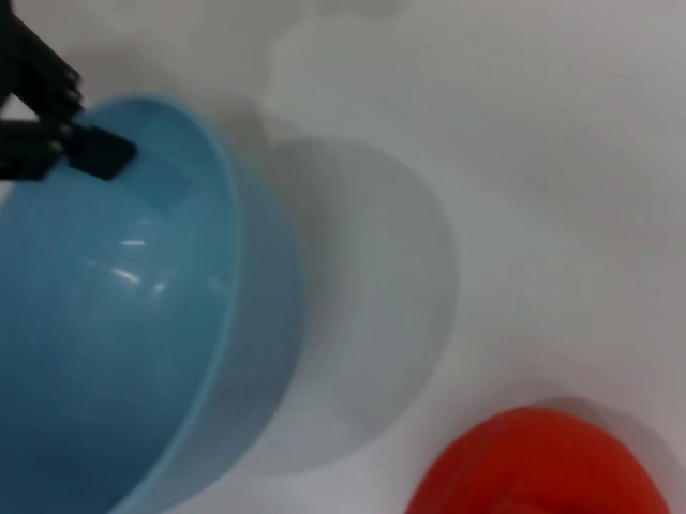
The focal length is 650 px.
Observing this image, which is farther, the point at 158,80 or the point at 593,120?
the point at 158,80

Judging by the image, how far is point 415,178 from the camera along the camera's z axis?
0.287 metres

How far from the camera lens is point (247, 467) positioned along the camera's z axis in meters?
0.278

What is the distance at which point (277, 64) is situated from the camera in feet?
1.104

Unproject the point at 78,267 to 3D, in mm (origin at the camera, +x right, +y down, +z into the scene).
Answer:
(-122, 4, 294)

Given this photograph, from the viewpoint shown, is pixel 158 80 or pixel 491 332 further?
pixel 158 80

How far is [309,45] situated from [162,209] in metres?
0.114

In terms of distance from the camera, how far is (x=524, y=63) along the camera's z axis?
11.16 inches

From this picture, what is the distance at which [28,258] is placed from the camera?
28.3cm

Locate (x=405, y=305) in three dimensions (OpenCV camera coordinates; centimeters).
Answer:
(2.3, 2.0, 27.1)

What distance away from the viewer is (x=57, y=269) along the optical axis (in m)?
0.290

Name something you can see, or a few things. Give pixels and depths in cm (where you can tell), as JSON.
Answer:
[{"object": "orange", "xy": [536, 475]}, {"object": "bowl", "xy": [119, 333], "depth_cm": 29.5}]

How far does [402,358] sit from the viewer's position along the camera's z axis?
0.265 metres

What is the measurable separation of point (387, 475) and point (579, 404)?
0.254 ft

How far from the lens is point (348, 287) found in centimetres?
28.3

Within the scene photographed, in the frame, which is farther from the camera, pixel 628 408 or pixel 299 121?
pixel 299 121

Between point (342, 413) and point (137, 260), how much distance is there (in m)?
0.118

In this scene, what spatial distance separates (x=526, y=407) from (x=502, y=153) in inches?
4.14
